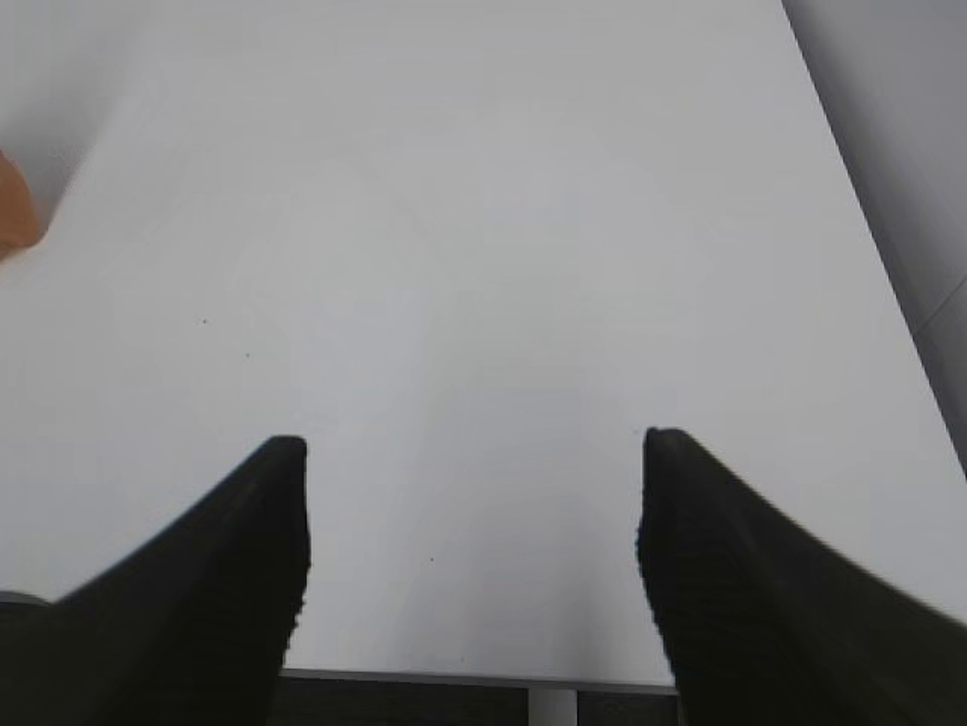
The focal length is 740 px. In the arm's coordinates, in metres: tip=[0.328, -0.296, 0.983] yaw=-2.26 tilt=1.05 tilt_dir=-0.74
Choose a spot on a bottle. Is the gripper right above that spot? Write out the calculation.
Bottle: pixel (17, 201)
Going straight down, the gripper lands at: (419, 716)
Offset right in the picture ≈ -0.224 m
Offset up in the picture ≈ 0.245 m
Picture right, in the arm's axes = (cos(yaw), sin(yaw)) = (cos(-2.26), sin(-2.26)) = (-0.636, -0.772)
Picture up, in the arm's axes = (-sin(yaw), cos(yaw)) = (0.772, -0.636)
Move = offset right × picture right + offset up × picture up = -0.224 × (-0.636, -0.772) + 0.245 × (0.772, -0.636) = (0.332, 0.017) m
New position = tip + move = (0.328, -0.296) + (0.332, 0.017) = (0.660, -0.279) m
Distance to move = √(0.332² + 0.017²) = 0.332 m
Lined up (within 0.02 m)? 0.332 ≥ 0.02, so no
